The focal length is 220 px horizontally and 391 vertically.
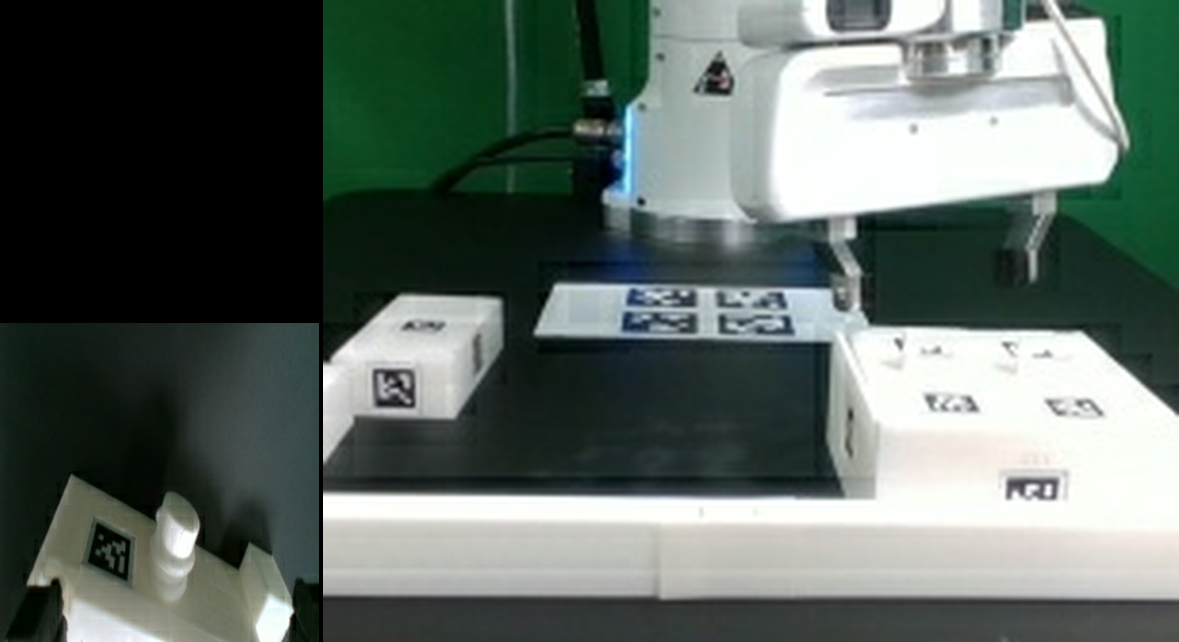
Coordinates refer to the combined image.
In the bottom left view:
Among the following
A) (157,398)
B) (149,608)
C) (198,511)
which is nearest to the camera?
(149,608)

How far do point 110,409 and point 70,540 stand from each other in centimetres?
4.7

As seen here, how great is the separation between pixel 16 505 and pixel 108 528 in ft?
0.213

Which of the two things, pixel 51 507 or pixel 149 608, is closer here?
pixel 149 608

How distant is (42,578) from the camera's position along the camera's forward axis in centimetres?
9.8

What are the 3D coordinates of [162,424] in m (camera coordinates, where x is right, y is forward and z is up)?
(0.001, 0.134, 0.019)

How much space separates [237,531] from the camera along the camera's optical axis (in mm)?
156

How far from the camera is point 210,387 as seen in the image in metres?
0.130

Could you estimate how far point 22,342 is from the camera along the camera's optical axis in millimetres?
120

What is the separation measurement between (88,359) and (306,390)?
0.415ft

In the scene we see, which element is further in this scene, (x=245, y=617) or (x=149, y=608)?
(x=245, y=617)

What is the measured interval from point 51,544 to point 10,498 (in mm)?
58

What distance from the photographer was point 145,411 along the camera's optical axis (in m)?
0.132

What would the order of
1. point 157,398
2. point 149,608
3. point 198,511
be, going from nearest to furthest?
1. point 149,608
2. point 157,398
3. point 198,511

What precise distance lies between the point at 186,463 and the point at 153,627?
62 mm

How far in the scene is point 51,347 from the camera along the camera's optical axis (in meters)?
0.121

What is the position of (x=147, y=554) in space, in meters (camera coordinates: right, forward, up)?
(-0.008, 0.127, -0.024)

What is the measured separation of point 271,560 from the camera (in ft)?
0.517

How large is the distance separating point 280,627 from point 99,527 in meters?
0.115

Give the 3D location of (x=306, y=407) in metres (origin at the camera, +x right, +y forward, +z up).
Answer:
(0.088, 0.136, 0.025)

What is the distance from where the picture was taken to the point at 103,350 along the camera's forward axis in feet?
0.403

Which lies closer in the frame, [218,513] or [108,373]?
[108,373]

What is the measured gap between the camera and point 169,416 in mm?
133
